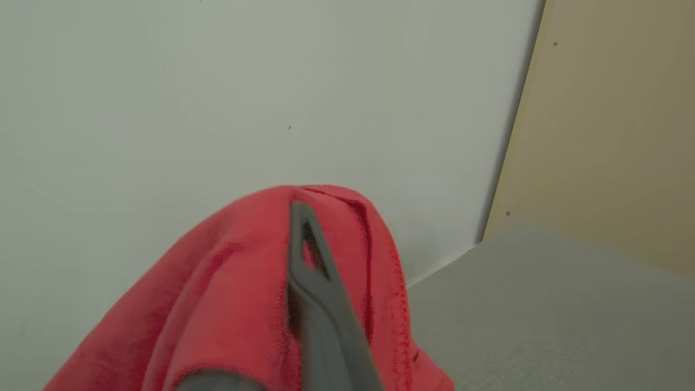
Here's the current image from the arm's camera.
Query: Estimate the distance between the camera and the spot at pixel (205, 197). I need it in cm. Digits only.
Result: 50.9
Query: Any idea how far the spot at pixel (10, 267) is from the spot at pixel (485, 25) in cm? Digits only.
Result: 84.5
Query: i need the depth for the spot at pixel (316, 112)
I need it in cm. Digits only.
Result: 59.2
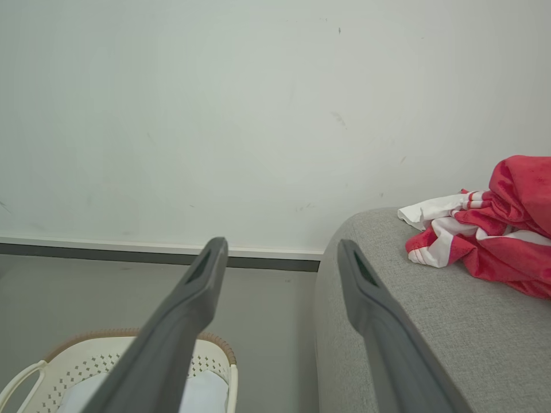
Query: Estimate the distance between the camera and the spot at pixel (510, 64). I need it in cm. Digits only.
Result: 54.1
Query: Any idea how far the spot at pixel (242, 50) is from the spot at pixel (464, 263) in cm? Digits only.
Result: 54.0
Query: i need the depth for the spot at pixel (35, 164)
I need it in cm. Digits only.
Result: 71.7
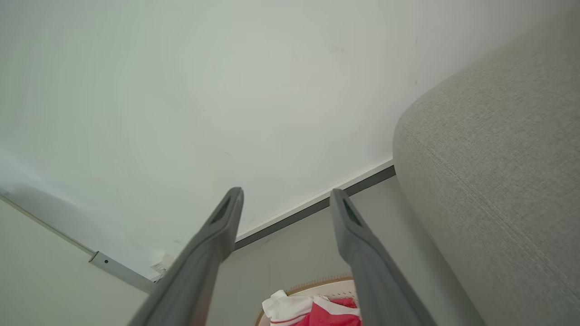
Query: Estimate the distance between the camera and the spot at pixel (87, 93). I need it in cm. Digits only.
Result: 58.8
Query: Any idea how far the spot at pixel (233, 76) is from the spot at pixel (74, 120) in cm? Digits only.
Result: 50.8
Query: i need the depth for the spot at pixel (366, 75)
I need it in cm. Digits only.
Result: 56.4
